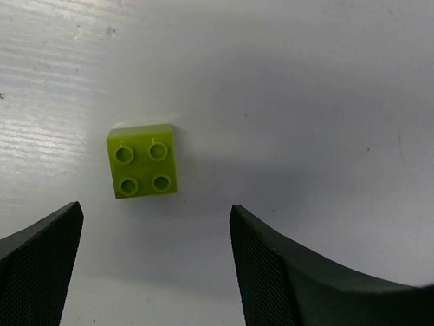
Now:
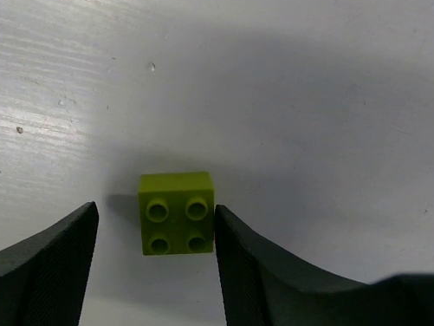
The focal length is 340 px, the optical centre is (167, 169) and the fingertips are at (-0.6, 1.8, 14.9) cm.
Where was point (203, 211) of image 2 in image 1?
[163, 151]
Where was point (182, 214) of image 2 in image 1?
[145, 155]
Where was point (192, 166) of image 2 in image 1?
[157, 118]
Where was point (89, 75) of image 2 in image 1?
[57, 43]
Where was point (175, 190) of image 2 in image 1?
[138, 135]
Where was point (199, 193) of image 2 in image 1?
[159, 136]
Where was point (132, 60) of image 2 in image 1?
[93, 26]
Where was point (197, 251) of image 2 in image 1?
[163, 190]
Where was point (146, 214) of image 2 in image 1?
[114, 157]
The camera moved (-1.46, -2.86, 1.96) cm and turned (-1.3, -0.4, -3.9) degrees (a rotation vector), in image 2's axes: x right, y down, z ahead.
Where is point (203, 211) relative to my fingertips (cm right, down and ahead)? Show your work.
Match in image 1: (163, 151)
Lens distortion: small
Without the rotation = (163, 151) rotated by (1.3, 0.4, 3.9) degrees = (167, 143)
Disparity in y = 143 - 211 = -68 px
Pixels from centre = 143 - 169 = -26 px
Depth = (focal length * move down - pixels from centre * move ahead) / disparity = (340 * (-2.86) - (-26) * 1.96) / (-68) = (-972.4 - (-50.96)) / (-68) = -921.44 / (-68) = 13.6 cm
Right of the camera = (x - centre x) * depth / focal length = (203 - 167) * 13.6 / 340 = 1.4 cm
Down from the camera = (y - centre y) * depth / focal length = (211 - 169) * 13.6 / 340 = 1.7 cm
Offset = (right, down, depth) - fingertips = (1.4, 1.7, 13.6) - (-0.6, 1.8, 14.9) = (2.0, -0.1, -1.3) cm
Between the fingers? maybe
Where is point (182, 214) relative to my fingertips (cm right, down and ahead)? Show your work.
Match in image 1: (145, 155)
Lens distortion: small
Without the rotation = (145, 155) rotated by (1.3, 0.4, 3.9) degrees = (149, 146)
Disparity in y = 146 - 214 = -68 px
Pixels from centre = 146 - 169 = -23 px
Depth = (focal length * move down - pixels from centre * move ahead) / disparity = (340 * (-2.86) - (-23) * 1.96) / (-68) = (-972.4 - (-45.08)) / (-68) = -927.32 / (-68) = 13.6 cm
Right of the camera = (x - centre x) * depth / focal length = (182 - 167) * 13.6 / 340 = 0.6 cm
Down from the camera = (y - centre y) * depth / focal length = (214 - 169) * 13.6 / 340 = 1.8 cm
Offset = (right, down, depth) - fingertips = (0.6, 1.8, 13.6) - (-0.6, 1.8, 14.9) = (1.2, 0.0, -1.3) cm
Between the fingers? maybe
